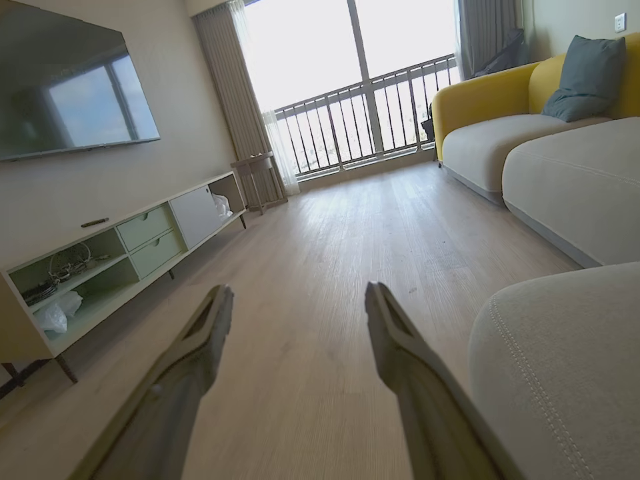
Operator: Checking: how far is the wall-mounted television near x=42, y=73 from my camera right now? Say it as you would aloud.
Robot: one hundred forty-six centimetres
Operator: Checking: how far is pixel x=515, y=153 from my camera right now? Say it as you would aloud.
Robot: one hundred thirty-five centimetres
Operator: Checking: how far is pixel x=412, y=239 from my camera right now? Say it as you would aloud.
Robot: one hundred sixty-four centimetres
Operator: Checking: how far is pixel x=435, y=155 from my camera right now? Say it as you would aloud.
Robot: three hundred twenty-seven centimetres
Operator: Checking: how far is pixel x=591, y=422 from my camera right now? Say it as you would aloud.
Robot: twenty-eight centimetres
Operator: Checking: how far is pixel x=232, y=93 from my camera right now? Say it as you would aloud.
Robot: three hundred twenty-six centimetres
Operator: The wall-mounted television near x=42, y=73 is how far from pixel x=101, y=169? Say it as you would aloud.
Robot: fifty-three centimetres
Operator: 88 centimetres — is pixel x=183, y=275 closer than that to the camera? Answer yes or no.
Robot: no
